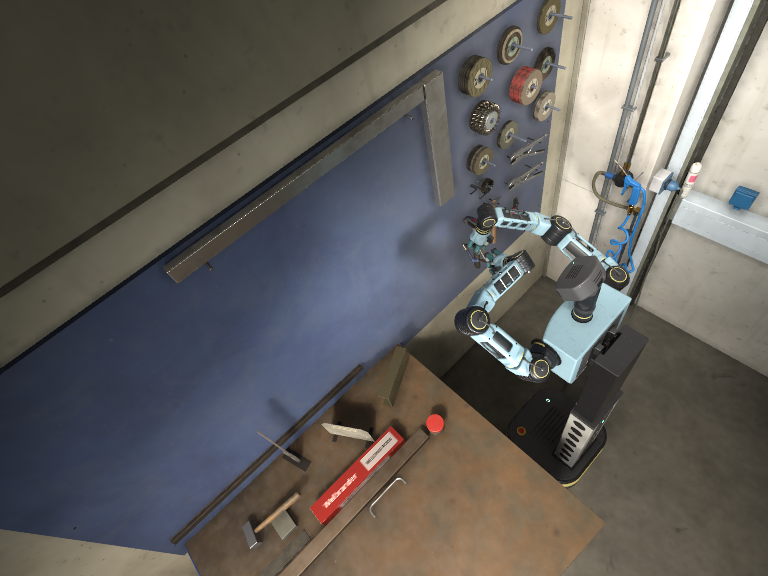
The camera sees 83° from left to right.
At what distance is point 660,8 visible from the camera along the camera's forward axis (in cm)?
159.5

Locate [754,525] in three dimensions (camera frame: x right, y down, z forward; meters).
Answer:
(1.867, 1.197, 2.190)

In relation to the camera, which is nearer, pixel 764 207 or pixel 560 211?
pixel 764 207

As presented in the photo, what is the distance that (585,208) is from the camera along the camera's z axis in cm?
253.2

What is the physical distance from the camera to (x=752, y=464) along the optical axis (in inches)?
92.05

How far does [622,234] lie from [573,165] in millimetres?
484

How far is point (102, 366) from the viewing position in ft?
3.789

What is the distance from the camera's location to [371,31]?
3.828 ft

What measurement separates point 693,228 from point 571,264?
126.9cm

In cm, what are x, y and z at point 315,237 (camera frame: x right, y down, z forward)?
(-22.6, -16.7, 143.5)

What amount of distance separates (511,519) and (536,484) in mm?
169

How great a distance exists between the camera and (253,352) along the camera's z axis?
5.012 ft

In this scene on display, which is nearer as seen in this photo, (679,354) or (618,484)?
(618,484)

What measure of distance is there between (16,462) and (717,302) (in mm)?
3192

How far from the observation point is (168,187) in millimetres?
1043

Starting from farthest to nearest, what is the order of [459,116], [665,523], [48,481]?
[665,523], [459,116], [48,481]

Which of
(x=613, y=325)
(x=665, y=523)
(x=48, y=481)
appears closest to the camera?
(x=48, y=481)

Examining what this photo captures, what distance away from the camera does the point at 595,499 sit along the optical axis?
239.1 centimetres

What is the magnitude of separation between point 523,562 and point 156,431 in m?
1.377

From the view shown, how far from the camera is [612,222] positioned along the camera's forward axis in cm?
245.0

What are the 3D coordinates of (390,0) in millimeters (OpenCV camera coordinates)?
(17, -765, 1156)

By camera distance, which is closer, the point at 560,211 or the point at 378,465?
the point at 378,465

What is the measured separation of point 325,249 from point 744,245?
6.491ft
